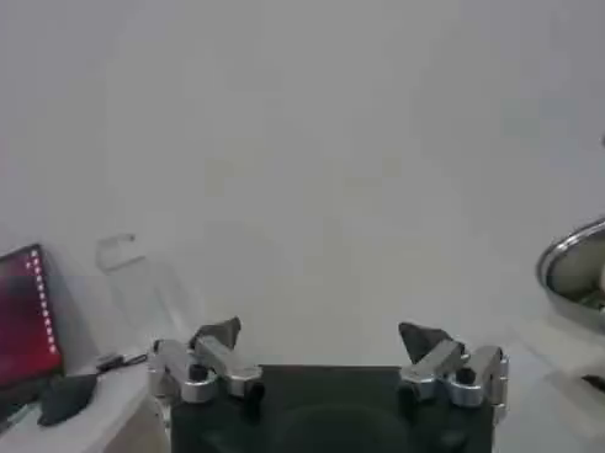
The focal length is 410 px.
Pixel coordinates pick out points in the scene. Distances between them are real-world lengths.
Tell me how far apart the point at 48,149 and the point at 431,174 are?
695 millimetres

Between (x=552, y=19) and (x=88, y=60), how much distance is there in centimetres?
76.2

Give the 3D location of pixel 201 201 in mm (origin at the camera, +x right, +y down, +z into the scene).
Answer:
(-182, -45, 730)

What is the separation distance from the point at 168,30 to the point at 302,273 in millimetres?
480

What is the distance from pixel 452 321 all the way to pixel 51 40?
871 mm

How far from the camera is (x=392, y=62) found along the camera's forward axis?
648 mm

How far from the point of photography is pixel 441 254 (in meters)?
0.70

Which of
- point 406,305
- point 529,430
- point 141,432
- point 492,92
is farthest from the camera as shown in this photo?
point 141,432

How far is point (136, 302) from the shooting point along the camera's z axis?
681 millimetres

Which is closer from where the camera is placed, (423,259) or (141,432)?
(423,259)

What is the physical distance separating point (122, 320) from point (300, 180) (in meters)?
0.45

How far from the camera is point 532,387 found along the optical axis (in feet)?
1.88

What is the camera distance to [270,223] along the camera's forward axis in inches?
28.40

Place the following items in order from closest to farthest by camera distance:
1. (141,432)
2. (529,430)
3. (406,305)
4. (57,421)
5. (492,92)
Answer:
(529,430)
(57,421)
(492,92)
(406,305)
(141,432)

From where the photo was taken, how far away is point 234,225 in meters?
0.73

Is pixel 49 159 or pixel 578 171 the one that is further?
pixel 49 159

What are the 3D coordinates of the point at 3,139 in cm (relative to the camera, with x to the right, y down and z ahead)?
(-56.7, -16.4, 76.0)

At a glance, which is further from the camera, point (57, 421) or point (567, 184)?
point (567, 184)

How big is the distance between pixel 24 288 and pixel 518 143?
0.92 metres

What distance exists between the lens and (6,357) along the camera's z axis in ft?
2.53

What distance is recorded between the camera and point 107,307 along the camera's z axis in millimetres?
791

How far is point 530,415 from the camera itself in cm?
52.6

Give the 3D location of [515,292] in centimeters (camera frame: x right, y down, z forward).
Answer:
(36.4, 11.3, 69.3)
